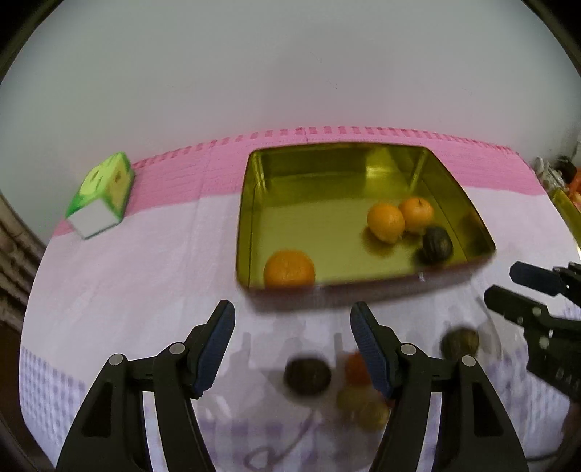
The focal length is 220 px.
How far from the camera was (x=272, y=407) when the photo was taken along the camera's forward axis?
0.444 ft

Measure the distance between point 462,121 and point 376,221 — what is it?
0.371 metres

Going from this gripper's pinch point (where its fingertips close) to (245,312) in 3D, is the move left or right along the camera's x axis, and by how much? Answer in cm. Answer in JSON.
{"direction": "left", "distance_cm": 4.0}

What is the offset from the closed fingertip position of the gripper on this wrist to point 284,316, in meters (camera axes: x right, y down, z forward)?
(-0.006, 0.024, 0.049)

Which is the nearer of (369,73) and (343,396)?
(343,396)

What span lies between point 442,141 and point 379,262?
336 millimetres

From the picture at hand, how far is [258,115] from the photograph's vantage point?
1.066 ft

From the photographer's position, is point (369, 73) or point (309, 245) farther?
point (369, 73)

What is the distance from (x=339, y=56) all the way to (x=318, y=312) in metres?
0.352

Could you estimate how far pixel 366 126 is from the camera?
34.1cm

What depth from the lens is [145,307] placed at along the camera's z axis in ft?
0.609

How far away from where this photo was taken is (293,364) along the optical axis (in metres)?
0.140

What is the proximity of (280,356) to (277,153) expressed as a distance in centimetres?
20.8

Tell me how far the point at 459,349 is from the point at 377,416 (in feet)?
0.276

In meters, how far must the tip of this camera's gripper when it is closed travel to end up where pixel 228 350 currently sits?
0.080

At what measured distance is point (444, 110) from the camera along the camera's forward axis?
0.294m

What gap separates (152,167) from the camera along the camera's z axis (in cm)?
33.3

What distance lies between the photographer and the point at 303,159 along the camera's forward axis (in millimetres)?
250

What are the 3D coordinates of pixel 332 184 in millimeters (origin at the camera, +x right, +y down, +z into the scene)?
(50, -76, 270)

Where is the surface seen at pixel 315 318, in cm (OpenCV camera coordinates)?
(2.0, 6.0, 17.7)

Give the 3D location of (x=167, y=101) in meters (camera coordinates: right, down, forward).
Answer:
(-0.211, -0.244, 0.277)

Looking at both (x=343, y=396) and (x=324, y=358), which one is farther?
(x=324, y=358)

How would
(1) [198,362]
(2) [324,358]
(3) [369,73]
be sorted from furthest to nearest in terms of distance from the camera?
(3) [369,73] > (2) [324,358] > (1) [198,362]

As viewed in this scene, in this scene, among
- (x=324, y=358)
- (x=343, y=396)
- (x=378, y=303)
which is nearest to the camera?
(x=343, y=396)

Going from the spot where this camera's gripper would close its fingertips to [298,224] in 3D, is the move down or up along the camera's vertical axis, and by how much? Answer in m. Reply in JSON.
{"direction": "up", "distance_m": 0.057}

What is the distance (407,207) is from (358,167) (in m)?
0.090

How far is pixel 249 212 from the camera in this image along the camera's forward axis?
0.725 feet
